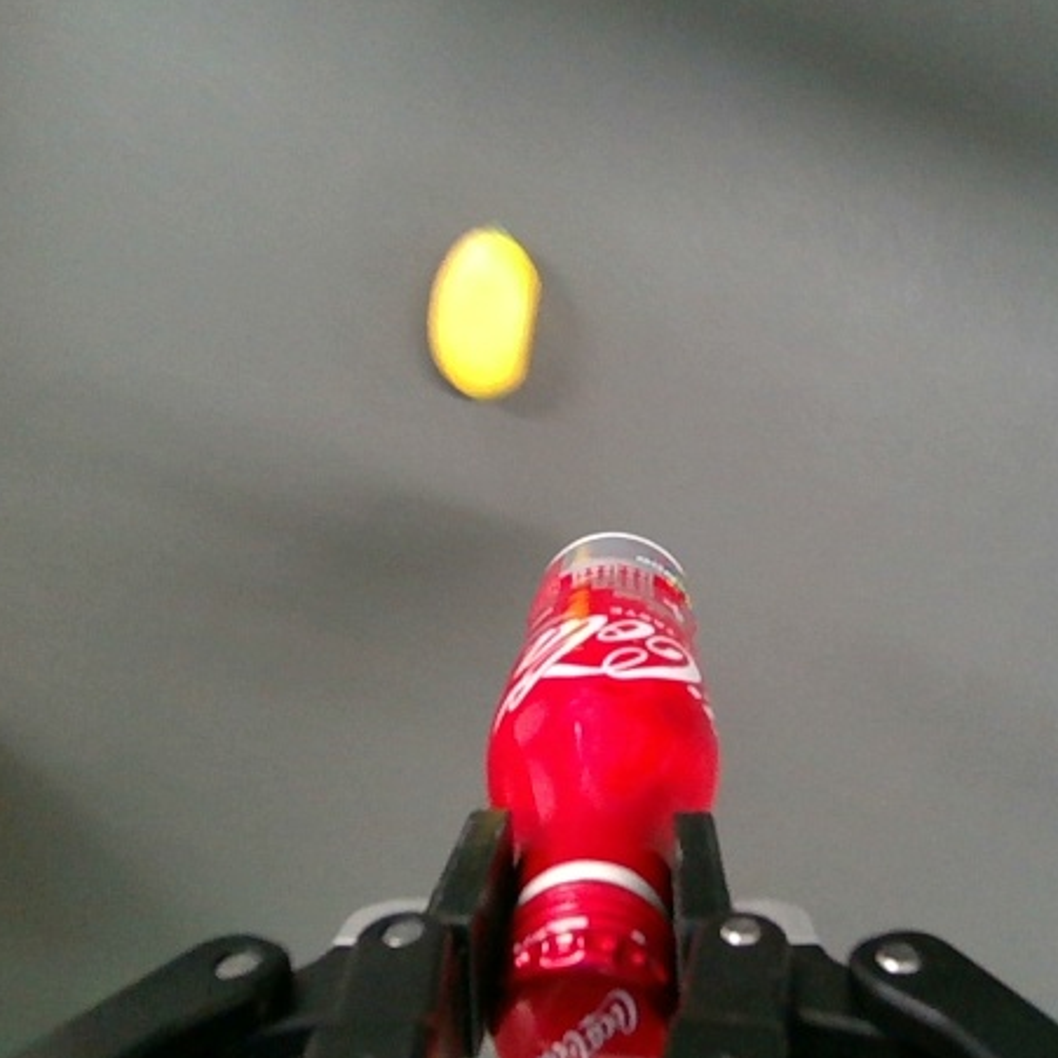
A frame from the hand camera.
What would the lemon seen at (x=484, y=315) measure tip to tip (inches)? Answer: 3.7
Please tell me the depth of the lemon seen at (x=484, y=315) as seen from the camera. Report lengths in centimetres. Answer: 46.2
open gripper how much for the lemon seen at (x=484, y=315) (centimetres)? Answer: 6.2
